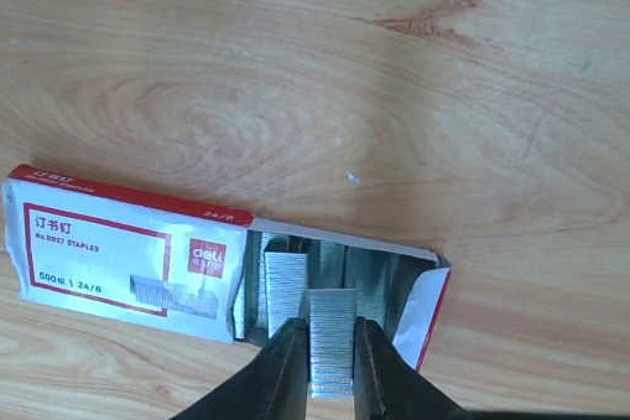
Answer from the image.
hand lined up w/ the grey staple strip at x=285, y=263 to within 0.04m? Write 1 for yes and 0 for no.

1

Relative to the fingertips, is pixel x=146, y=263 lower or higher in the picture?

higher

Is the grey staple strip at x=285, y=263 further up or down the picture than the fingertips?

up

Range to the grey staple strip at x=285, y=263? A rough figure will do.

0.15m

